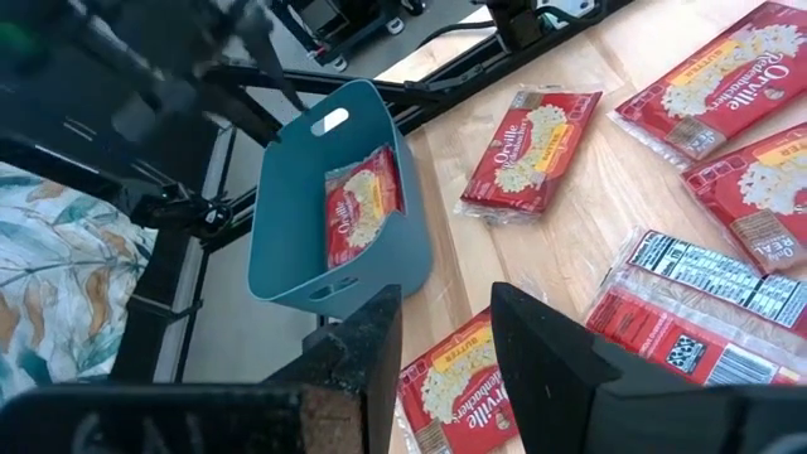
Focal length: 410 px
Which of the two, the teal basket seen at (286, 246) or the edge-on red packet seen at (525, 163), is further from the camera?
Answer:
teal basket
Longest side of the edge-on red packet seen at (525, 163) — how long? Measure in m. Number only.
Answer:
0.168
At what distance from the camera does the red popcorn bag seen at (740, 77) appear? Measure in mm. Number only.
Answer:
359
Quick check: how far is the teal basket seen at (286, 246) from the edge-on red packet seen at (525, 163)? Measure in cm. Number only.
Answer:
29.7
